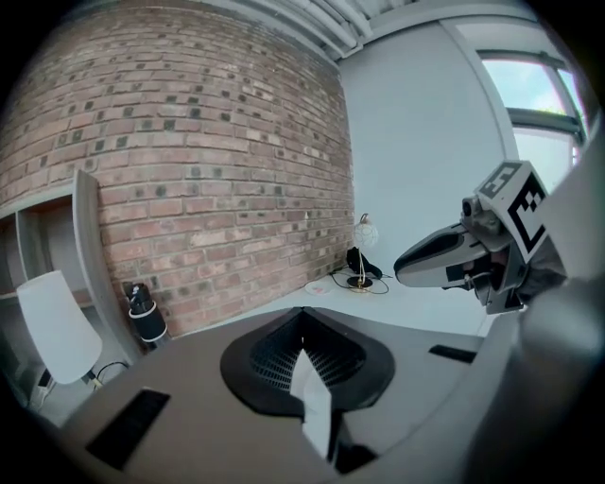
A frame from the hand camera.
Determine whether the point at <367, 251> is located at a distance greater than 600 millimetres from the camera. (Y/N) Y.
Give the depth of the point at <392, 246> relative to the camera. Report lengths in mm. Roughly 898 millimetres from the viewpoint.
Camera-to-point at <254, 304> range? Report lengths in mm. I'd estimate 594 millimetres.
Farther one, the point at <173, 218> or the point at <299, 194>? The point at <299, 194> is farther.
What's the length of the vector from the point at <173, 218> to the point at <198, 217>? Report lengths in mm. Roughly 81 millimetres.
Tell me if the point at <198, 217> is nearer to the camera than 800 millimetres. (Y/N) Y.
